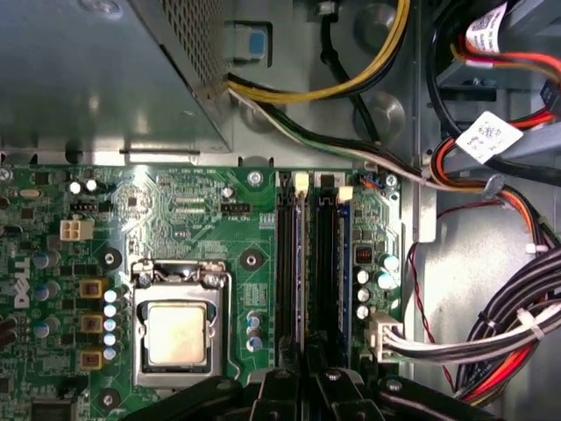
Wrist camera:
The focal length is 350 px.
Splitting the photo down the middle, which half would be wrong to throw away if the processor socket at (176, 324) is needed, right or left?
left
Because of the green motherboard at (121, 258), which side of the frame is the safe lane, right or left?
right
